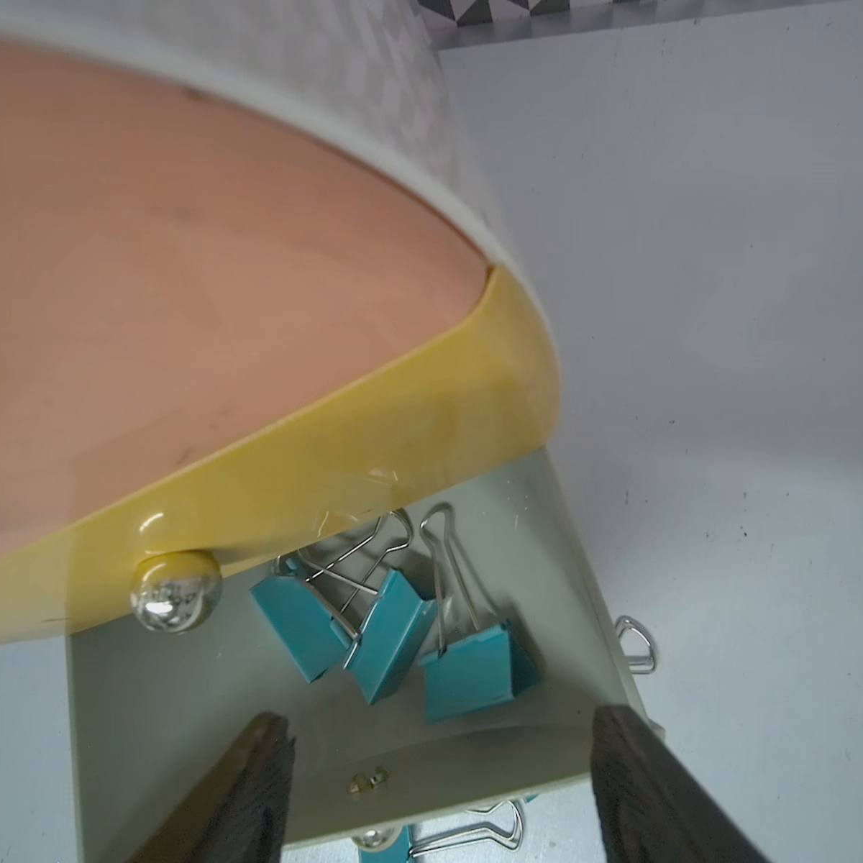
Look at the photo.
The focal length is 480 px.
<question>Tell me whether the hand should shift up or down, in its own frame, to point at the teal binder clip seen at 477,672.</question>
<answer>Down</answer>
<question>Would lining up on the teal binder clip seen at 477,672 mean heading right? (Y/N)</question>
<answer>Y</answer>
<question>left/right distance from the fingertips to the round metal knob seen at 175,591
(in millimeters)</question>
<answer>Left: 63 millimeters</answer>
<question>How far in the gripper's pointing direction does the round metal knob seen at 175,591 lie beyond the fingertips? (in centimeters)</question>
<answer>3.4 centimeters</answer>
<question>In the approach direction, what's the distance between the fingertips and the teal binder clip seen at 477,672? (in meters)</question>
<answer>0.069 meters</answer>
